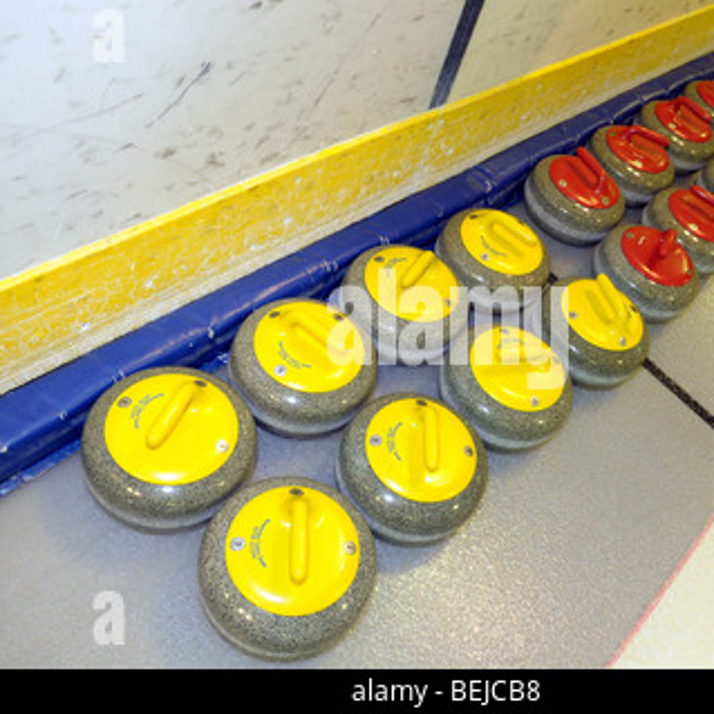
Query: Quick one: depth of the curling stone located at column 285, row 567, in meters? Format: JSON
Result: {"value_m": 1.47}
Query: Quick one: depth of the spot at column 348, row 21, in meters? Format: JSON
Result: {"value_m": 1.67}
Query: Quick one: depth of the granite stone body located at column 262, row 621, in meters? Format: JSON
Result: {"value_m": 1.43}
Query: Quick one: depth of the spot at column 294, row 52, in meters? Format: JSON
Result: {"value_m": 1.62}
Query: Quick one: depth of the spot at column 74, row 184, in meters? Format: JSON
Result: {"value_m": 1.47}
Query: Quick one: depth of the spot at column 636, row 433, in meters? Format: JSON
Result: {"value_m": 2.05}
Query: If I drew a straight line from the spot at column 348, row 21 to the granite stone body located at column 262, row 621, how long would it be, in meters? Format: JSON
Result: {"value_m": 1.06}
